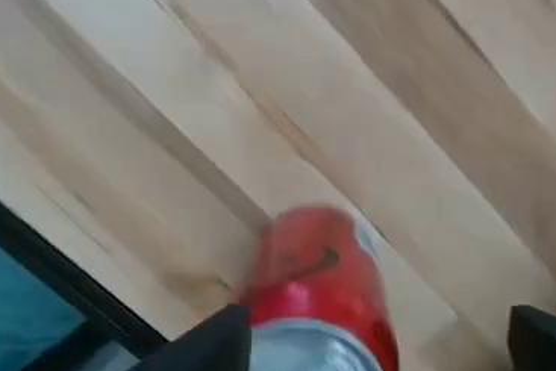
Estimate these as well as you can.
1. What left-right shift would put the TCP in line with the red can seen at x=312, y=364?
0.8 inches to the left
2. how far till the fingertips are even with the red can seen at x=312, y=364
1.2 inches
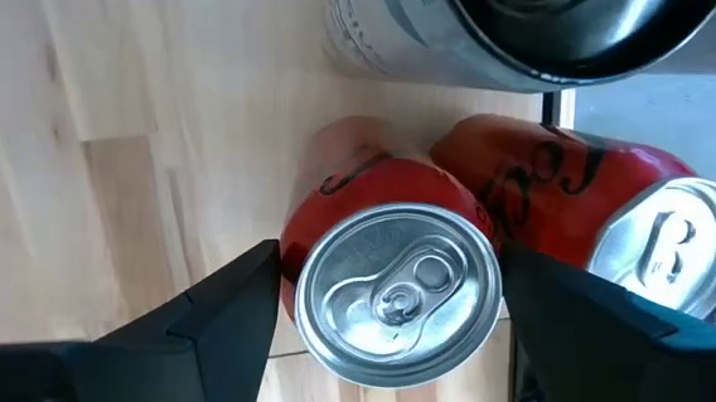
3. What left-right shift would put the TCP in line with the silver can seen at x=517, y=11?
0.5 inches to the right
